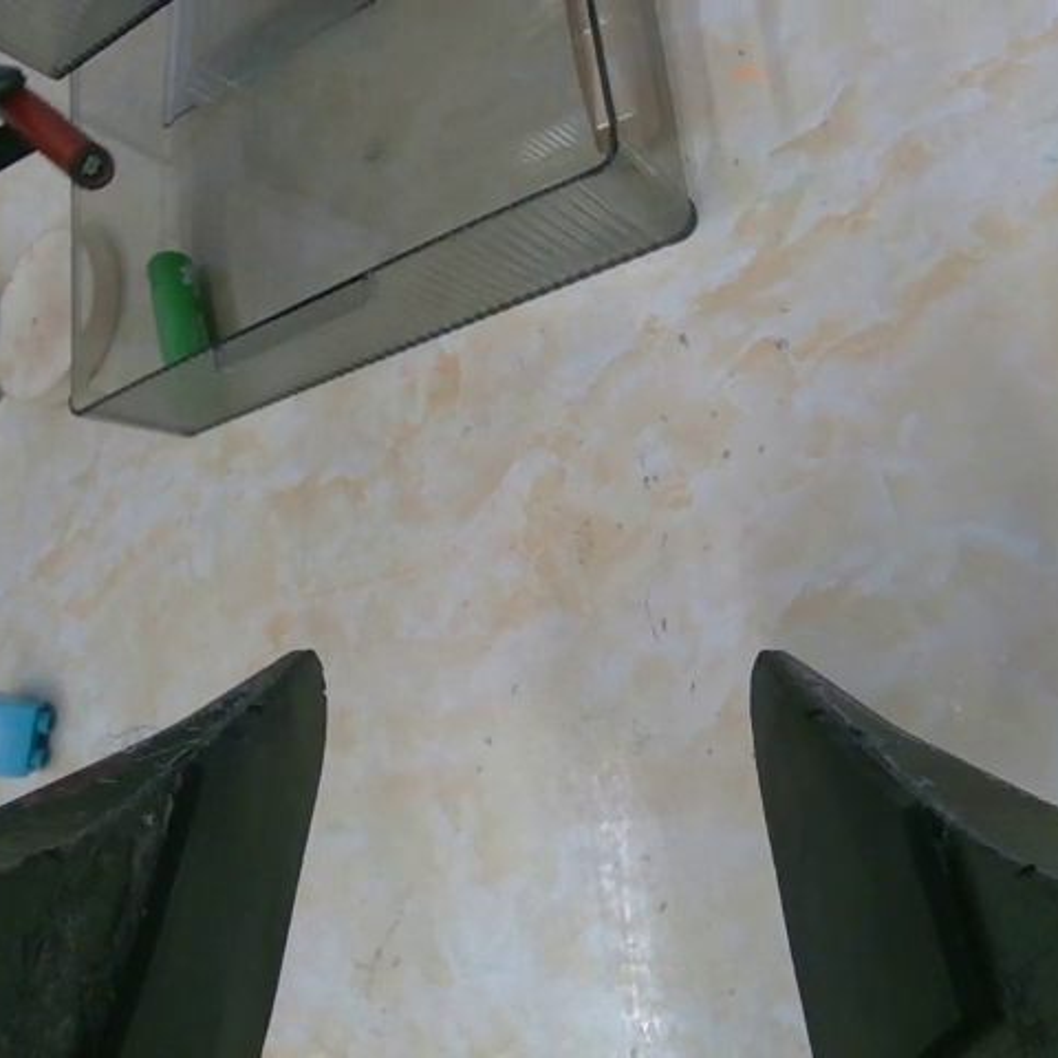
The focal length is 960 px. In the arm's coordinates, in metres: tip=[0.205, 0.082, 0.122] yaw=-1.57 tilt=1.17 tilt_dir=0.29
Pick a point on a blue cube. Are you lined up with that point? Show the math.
Blue cube: at (7, 726)
Where the gripper would land if lowered vertically: (798, 696)
Offset right in the picture ≈ -0.346 m
Offset up in the picture ≈ -0.006 m
Picture right, in the arm's axes = (cos(yaw), sin(yaw)) = (cos(-1.57), sin(-1.57)) = (0.001, -1.000)
Picture up, in the arm's axes = (-sin(yaw), cos(yaw)) = (1.000, 0.001)
Move = offset right × picture right + offset up × picture up = -0.346 × (0.001, -1.000) + (-0.006) × (1.000, 0.001) = (-0.006, 0.346) m
Goal = tip + move = (0.205, 0.082) + (-0.006, 0.346) = (0.199, 0.428) m
Distance to move = √((-0.006)² + 0.346²) = 0.346 m
Lined up (within 0.02 m)? 0.346 ≥ 0.02, so no
